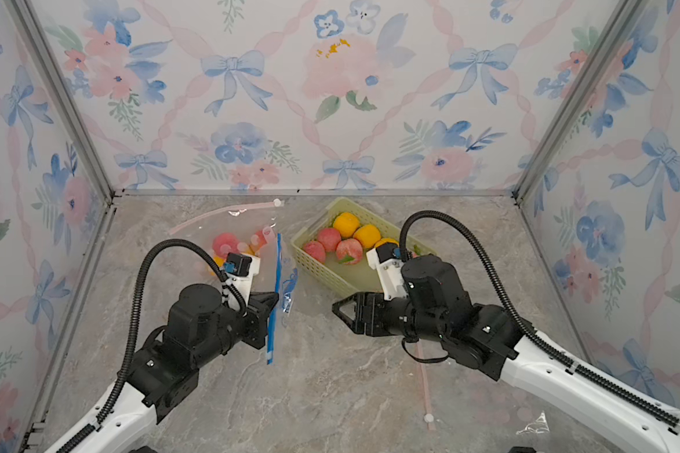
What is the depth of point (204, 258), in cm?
62.1
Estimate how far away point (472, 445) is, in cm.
81.7
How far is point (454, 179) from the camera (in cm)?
122.9
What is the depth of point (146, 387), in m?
0.550
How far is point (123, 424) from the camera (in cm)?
49.8
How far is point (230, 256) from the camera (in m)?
0.648
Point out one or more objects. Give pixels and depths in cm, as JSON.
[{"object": "pink peach green leaf", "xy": [346, 249], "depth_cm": 102.9}, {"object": "pink peach", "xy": [329, 237], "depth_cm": 104.9}]
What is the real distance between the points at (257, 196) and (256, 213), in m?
0.328
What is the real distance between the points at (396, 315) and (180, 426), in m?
0.485
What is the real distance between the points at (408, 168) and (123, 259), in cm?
79.8
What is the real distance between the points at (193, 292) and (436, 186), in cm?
90.2
